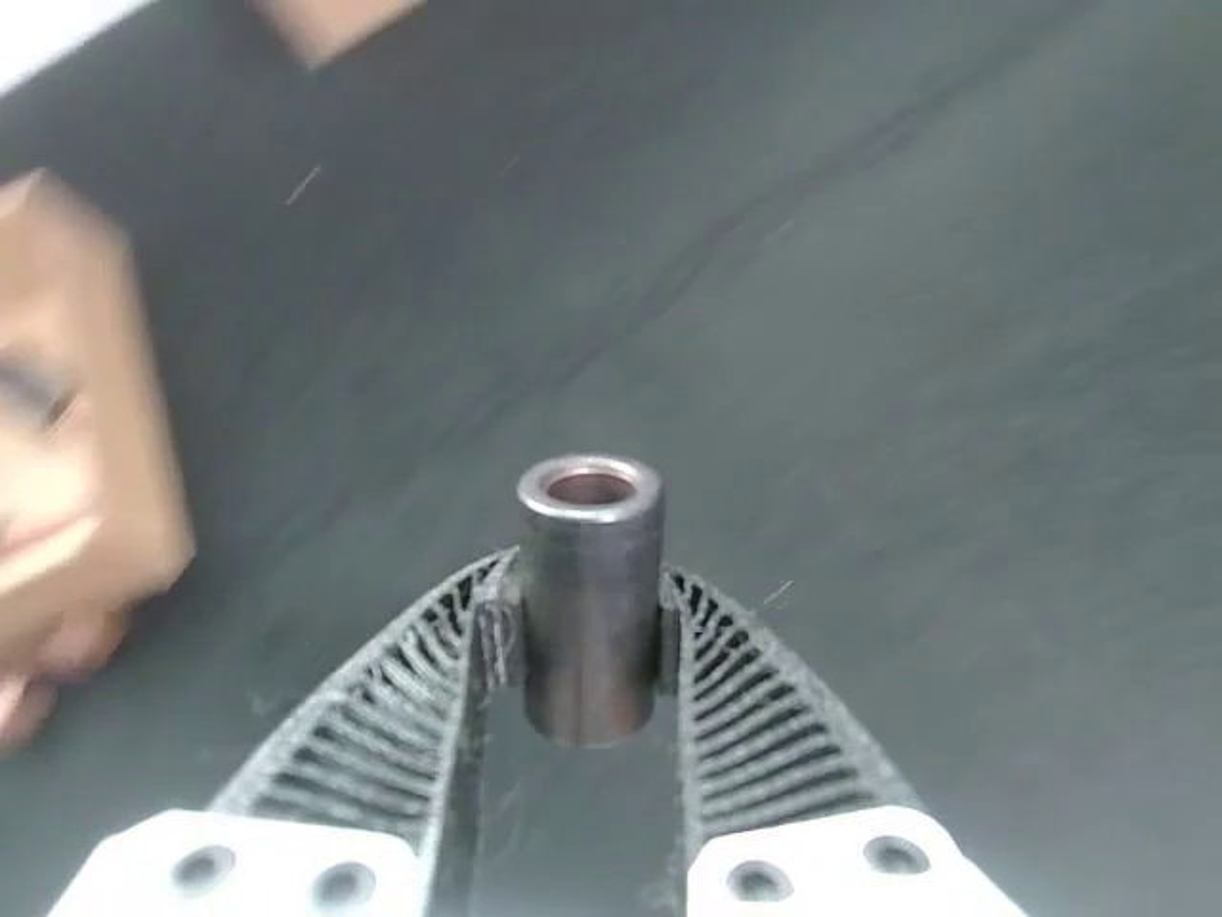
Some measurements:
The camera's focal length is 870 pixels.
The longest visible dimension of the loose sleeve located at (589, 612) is 1.7 in.
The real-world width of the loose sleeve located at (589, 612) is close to 0.8 in.
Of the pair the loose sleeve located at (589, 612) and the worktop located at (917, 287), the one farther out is the worktop.
